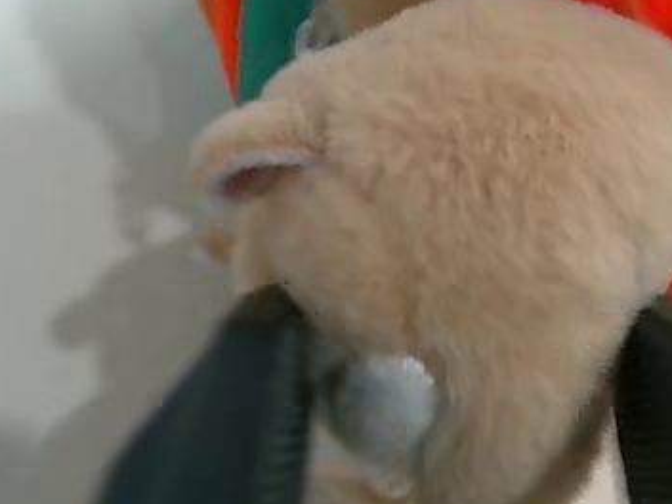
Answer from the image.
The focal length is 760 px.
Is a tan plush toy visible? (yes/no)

Yes.

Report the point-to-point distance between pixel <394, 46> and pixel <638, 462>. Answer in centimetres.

~5.7 centimeters.

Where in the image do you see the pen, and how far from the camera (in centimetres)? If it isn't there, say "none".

none

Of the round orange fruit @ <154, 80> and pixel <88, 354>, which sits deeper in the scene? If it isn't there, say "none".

none

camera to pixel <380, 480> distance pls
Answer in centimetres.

~8.8 centimeters.

